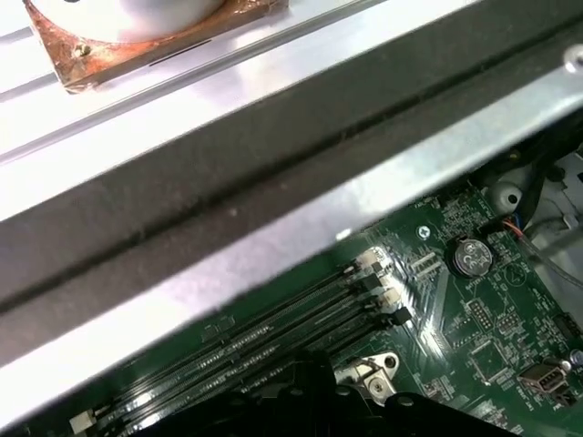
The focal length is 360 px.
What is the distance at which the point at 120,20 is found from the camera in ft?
0.70

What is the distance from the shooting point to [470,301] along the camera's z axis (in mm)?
189

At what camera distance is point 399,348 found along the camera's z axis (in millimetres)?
181

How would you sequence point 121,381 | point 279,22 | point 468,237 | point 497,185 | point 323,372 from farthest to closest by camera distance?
point 279,22 > point 497,185 > point 468,237 > point 121,381 > point 323,372

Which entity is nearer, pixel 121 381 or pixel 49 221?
pixel 49 221

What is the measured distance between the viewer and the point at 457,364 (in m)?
0.18

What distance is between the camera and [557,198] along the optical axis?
22.6cm

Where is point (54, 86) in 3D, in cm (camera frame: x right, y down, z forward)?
(-15.1, -8.7, 22.6)

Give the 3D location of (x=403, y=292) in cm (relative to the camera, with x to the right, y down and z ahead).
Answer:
(5.8, 3.7, 18.8)

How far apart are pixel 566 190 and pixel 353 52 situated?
0.537 ft

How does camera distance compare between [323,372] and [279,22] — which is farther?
[279,22]

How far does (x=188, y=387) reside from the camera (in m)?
0.17

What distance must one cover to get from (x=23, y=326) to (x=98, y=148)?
21.3 cm

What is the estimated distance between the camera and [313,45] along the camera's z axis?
24.4 cm

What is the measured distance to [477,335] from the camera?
18.5cm

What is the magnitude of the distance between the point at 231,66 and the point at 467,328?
0.21 meters

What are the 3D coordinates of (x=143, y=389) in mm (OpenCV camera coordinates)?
(-70, 78, 167)

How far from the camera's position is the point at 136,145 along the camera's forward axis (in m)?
0.22

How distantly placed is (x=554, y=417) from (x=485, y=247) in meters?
0.09

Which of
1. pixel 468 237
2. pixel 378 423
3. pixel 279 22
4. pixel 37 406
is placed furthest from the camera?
pixel 279 22

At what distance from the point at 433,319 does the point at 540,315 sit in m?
0.06

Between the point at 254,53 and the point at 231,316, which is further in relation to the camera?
the point at 254,53

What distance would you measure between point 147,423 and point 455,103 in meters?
0.18
